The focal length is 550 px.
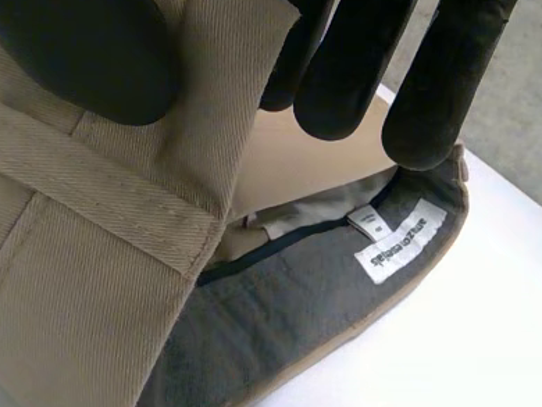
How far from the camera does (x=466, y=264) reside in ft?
1.288

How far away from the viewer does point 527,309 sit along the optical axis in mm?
391

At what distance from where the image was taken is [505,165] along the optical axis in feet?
1.881

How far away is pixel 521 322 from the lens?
0.374 metres

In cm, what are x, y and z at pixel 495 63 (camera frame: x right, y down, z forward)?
(22.5, -14.1, 54.7)

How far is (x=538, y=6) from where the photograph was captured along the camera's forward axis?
51.6 centimetres

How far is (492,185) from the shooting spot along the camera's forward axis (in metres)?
0.538

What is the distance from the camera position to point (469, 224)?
44.3cm

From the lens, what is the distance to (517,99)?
54.9 cm
